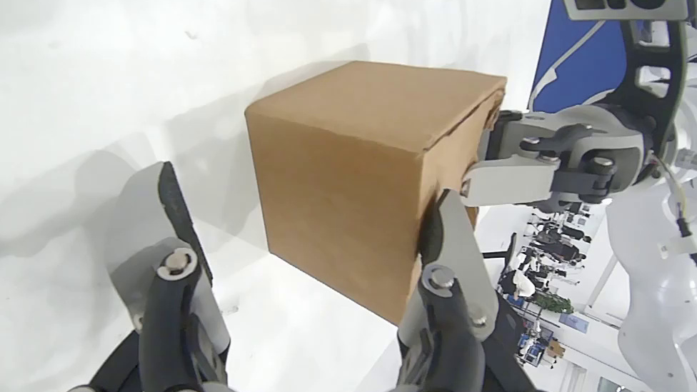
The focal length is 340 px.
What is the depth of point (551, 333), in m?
5.965
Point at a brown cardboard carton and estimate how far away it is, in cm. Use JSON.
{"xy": [356, 146], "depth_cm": 11.2}
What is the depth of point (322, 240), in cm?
14.6
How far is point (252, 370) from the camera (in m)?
0.208
